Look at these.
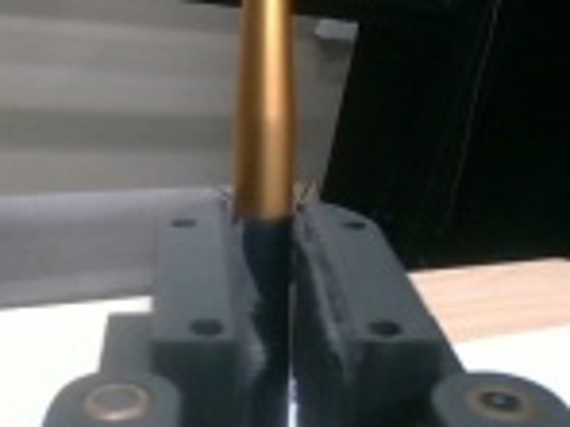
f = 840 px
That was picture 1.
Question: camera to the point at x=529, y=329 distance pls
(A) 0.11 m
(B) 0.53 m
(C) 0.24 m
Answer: (B)

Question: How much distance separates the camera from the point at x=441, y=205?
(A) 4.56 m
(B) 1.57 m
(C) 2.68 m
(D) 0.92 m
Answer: (B)

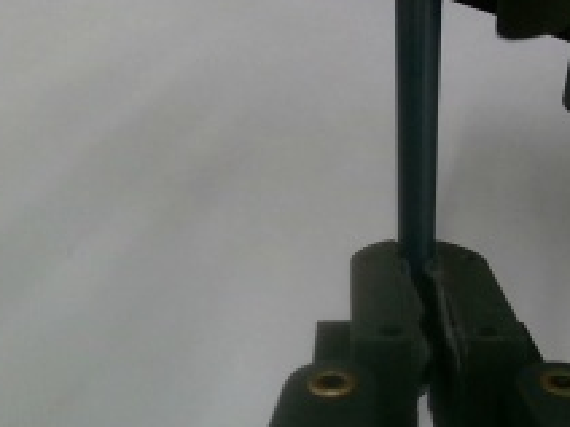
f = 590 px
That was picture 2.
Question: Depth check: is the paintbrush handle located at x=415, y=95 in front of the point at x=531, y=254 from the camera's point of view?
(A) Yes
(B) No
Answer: (A)

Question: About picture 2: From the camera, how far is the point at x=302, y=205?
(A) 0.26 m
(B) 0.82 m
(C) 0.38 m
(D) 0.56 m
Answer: (A)

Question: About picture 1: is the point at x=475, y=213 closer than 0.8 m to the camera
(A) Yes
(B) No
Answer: (B)

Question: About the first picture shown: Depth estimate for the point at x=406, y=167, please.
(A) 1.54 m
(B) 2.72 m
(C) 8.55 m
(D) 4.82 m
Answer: (A)

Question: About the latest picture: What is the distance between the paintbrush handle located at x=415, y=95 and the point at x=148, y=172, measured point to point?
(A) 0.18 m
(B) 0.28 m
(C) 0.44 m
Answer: (A)

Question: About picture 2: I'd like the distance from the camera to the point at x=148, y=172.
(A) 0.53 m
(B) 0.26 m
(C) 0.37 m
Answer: (B)

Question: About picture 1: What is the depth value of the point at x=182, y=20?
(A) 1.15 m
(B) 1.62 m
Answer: (B)

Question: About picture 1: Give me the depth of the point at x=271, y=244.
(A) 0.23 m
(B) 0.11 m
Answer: (B)

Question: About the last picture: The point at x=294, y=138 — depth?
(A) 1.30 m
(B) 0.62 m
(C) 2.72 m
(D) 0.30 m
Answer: (D)

